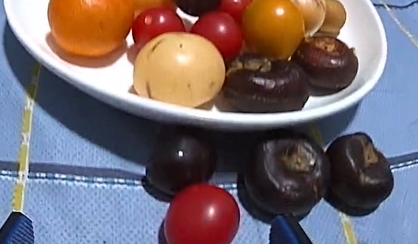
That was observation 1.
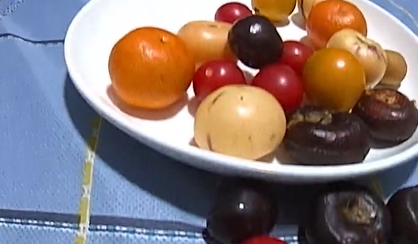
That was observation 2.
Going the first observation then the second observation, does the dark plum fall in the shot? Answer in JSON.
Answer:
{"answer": "yes"}
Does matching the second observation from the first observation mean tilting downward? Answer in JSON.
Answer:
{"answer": "no"}
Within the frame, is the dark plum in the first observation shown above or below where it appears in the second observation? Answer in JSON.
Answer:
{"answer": "above"}
